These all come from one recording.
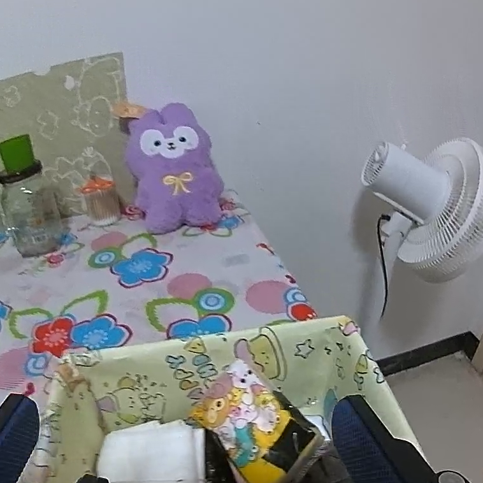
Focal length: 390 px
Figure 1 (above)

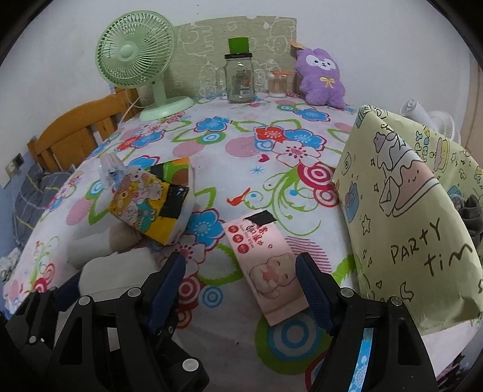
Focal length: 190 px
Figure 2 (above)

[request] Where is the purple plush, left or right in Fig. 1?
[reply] left
